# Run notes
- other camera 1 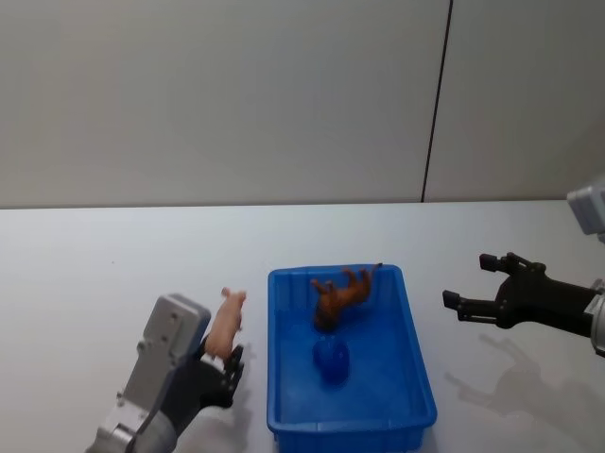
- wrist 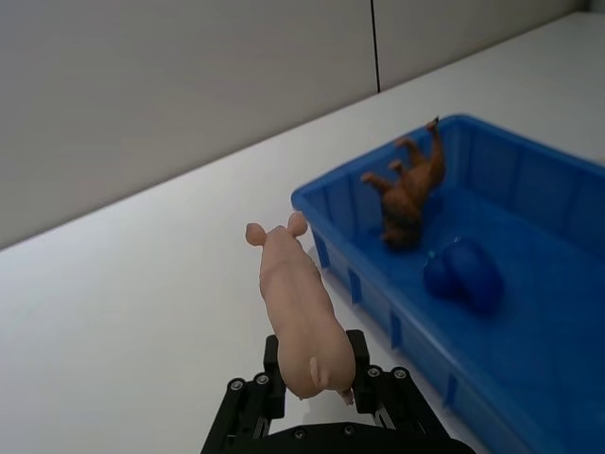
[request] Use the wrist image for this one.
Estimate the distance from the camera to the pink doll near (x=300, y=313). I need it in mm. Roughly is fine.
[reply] 154
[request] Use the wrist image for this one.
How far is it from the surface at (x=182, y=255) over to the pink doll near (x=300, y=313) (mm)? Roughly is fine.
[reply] 228
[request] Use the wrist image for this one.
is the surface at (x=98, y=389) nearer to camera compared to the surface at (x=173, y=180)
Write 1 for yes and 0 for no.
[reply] 1
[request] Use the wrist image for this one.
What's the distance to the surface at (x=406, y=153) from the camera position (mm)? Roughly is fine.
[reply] 302
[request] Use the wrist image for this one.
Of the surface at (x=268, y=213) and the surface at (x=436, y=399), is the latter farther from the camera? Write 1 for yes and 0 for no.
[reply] 0
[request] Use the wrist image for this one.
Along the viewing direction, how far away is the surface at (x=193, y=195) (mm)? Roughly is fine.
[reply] 429
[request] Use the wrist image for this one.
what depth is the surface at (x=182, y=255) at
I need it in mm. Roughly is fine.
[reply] 352
